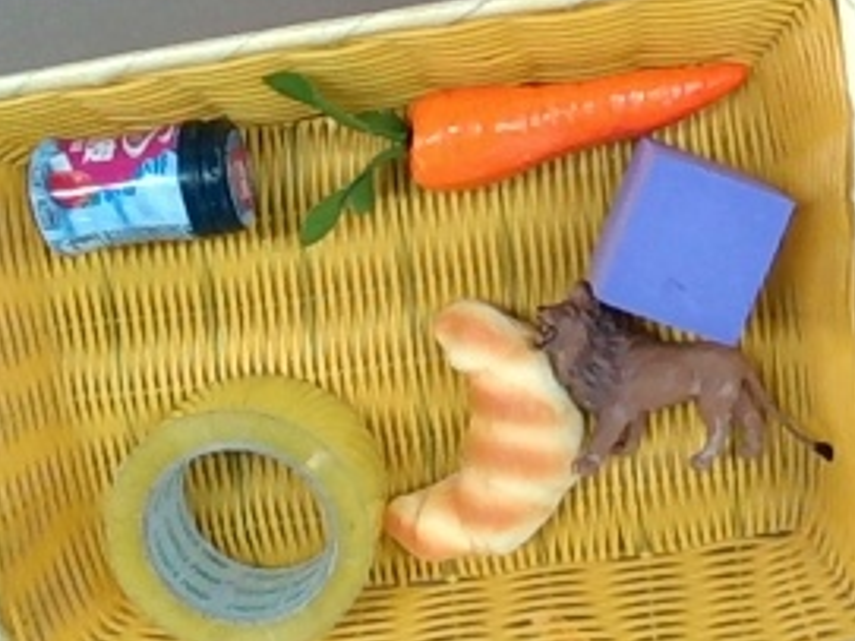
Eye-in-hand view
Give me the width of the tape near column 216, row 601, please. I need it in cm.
12 cm
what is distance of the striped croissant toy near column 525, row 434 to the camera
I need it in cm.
52 cm
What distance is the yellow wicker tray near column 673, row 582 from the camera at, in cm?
54 cm
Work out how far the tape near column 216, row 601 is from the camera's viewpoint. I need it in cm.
53 cm
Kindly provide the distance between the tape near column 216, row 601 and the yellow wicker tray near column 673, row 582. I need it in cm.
20 cm
